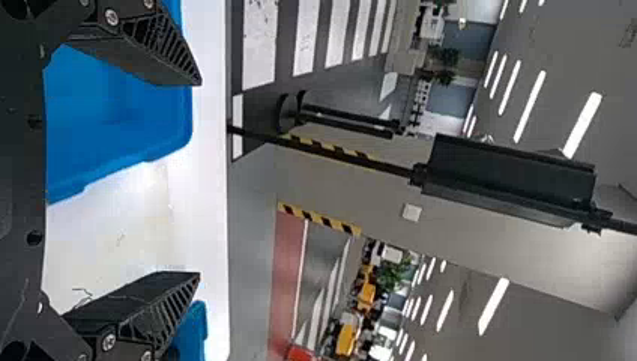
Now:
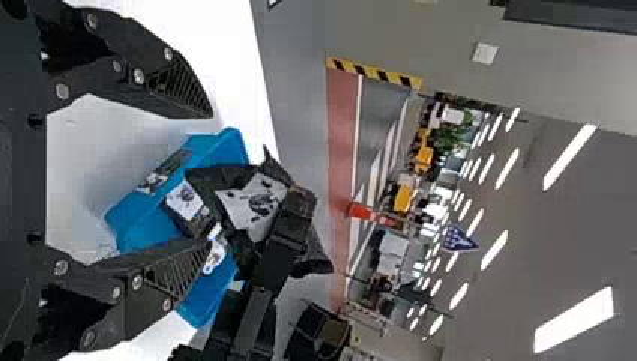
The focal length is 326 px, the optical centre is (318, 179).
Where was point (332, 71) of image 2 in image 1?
[282, 214]
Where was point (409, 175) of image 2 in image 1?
[352, 313]
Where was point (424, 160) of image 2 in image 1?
[367, 297]
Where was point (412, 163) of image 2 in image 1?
[355, 300]
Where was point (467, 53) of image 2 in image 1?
[398, 210]
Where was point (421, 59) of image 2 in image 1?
[360, 211]
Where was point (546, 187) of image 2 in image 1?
[481, 331]
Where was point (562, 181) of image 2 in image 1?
[494, 326]
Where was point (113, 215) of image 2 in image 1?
out of view
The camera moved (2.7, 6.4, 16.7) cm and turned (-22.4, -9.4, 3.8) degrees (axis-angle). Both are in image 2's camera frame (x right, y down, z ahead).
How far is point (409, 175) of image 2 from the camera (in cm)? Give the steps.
Match in image 1: (352, 313)
Lens distortion: small
With the camera's turn undone = (352, 313) rotated by (22.4, 9.4, -3.8) degrees = (408, 176)
Disparity in x = 408 − 409 = -1 px, too small to triangulate
Depth by eye ≈ 1024.0 cm
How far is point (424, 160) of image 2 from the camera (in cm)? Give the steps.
Match in image 1: (367, 297)
Lens distortion: small
With the camera's turn undone = (367, 297) rotated by (22.4, 9.4, -3.8) degrees = (423, 161)
Disparity in x = 423 − 424 = -1 px, too small to triangulate
Depth by eye ≈ 1052.8 cm
